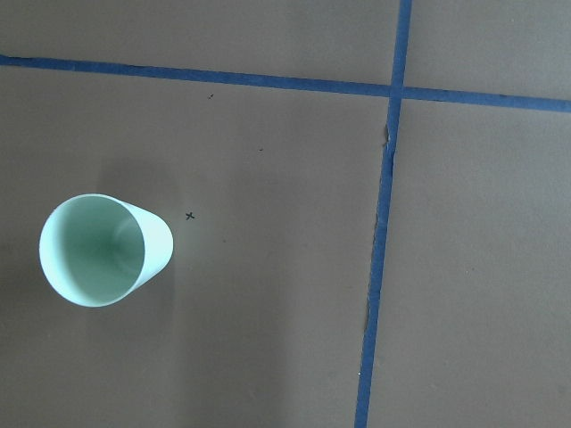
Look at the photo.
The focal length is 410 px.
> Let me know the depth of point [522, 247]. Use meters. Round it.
0.34 m
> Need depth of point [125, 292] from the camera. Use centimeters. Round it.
30 cm
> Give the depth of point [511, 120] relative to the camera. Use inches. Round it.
13 in
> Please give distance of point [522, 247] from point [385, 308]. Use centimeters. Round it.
12 cm
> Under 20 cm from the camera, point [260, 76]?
nope
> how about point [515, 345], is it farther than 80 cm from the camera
nope
